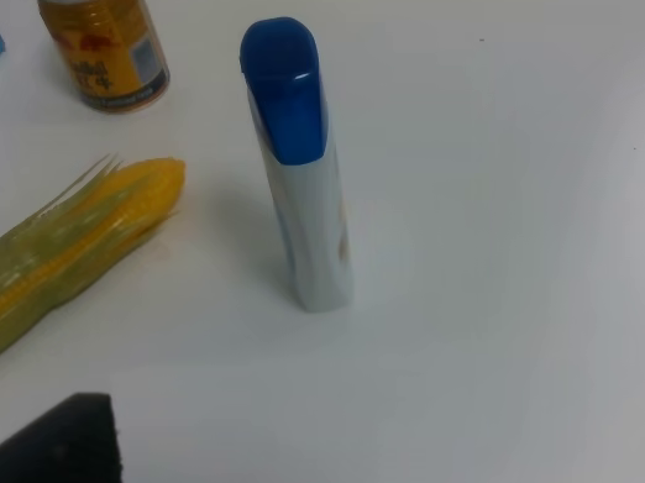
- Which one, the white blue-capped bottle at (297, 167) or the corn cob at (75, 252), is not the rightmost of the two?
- the corn cob
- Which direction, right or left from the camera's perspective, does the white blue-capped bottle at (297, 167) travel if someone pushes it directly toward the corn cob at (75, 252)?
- left
